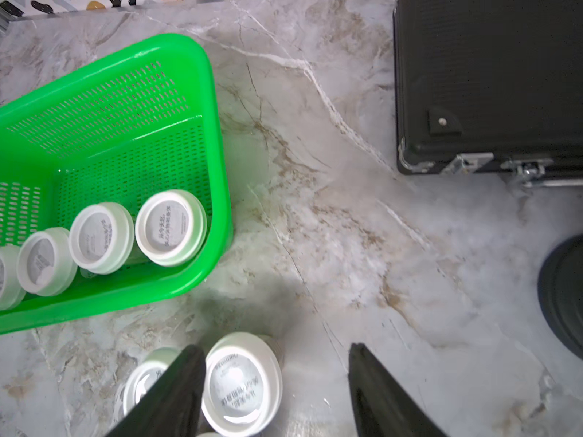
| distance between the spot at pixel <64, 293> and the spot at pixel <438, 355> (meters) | 0.403 |
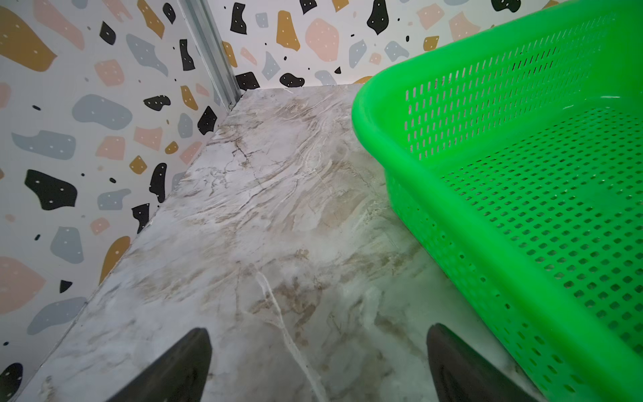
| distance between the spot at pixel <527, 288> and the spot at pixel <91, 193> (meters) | 0.379 |
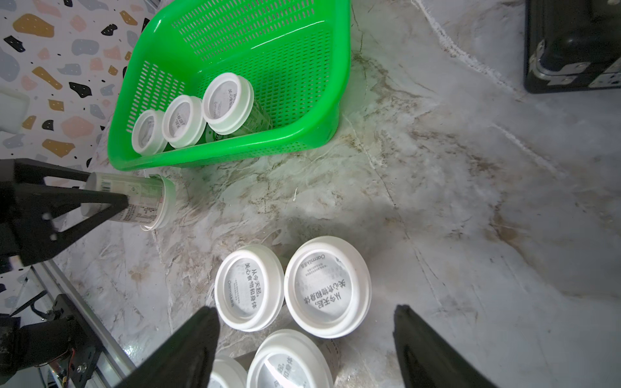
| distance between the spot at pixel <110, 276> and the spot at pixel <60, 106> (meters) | 0.447 |
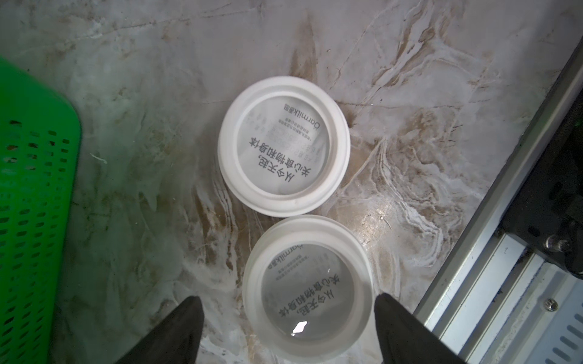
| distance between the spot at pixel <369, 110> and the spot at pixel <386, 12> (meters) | 0.080 |
